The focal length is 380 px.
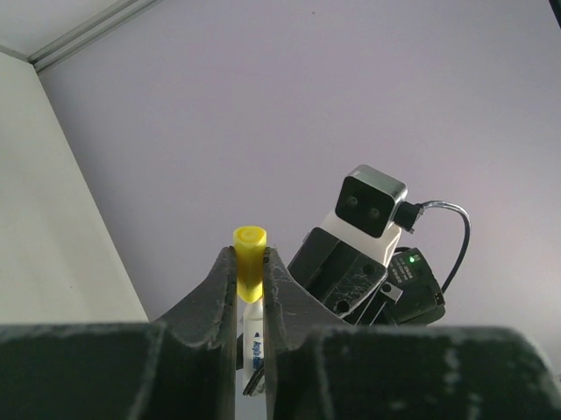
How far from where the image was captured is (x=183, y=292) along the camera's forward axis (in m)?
0.808

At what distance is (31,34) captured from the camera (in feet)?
2.298

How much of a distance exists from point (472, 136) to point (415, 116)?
11.2 centimetres

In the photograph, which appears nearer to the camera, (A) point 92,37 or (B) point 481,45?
(B) point 481,45

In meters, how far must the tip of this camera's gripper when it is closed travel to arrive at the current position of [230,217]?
0.644

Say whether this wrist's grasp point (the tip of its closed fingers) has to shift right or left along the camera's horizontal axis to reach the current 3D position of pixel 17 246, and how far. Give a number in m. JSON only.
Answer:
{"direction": "left", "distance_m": 0.368}

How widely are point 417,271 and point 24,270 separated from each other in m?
0.518

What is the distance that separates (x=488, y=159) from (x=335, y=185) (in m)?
0.287

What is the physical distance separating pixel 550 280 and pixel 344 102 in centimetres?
51.4

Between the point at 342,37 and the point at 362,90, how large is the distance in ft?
0.361

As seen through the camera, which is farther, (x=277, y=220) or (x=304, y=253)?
(x=277, y=220)

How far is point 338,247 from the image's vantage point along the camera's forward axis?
26.9cm

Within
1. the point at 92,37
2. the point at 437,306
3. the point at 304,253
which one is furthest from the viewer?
the point at 92,37

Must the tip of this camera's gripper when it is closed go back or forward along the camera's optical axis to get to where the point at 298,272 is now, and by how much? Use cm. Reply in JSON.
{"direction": "forward", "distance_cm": 10.7}

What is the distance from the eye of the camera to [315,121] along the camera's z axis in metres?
0.754

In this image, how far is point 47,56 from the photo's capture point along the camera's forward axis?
2.519 feet

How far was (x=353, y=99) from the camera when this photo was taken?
744 mm

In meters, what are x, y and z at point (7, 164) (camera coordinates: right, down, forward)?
(-0.432, -0.073, 0.562)

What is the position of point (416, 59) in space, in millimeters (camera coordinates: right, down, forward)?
(255, -285, 727)

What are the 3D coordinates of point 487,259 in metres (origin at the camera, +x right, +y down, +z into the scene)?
(0.396, 0.095, 0.747)

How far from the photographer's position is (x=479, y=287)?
75.3 centimetres

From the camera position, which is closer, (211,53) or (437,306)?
(437,306)

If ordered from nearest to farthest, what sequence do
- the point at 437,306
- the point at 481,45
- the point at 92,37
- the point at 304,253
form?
1. the point at 304,253
2. the point at 437,306
3. the point at 481,45
4. the point at 92,37

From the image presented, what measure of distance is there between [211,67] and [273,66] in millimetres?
128

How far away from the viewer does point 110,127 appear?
79.0cm

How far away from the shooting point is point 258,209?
779 millimetres

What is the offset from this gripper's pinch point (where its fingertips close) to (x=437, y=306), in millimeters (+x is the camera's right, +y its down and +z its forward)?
(143, 63, 175)
